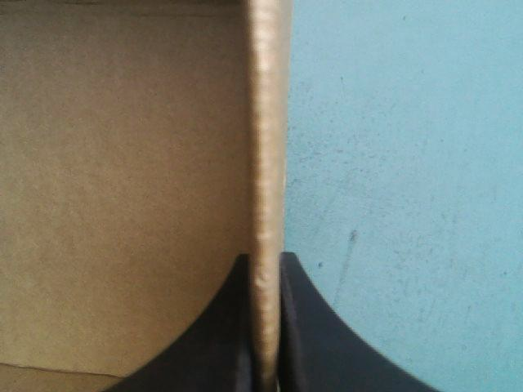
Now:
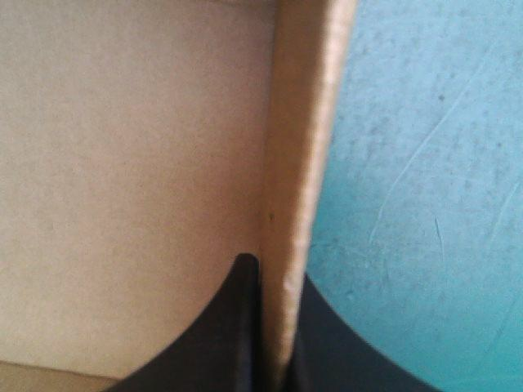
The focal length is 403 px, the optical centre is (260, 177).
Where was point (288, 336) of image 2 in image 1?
on the gripper
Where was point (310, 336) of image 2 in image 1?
on the gripper
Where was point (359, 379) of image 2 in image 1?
on the gripper
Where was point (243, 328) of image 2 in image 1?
on the gripper
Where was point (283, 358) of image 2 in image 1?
on the gripper
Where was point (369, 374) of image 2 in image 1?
on the gripper
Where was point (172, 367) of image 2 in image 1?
on the gripper
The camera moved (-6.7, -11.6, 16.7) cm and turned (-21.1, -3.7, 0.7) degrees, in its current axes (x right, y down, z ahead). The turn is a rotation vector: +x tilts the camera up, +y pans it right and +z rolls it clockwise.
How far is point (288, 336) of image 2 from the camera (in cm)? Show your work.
Same point in image 1: it moves with the camera, so can't triangulate
Estimated depth: about 7.7 cm
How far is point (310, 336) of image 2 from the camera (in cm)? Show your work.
Same point in image 1: it moves with the camera, so can't triangulate
Estimated depth: about 7.7 cm
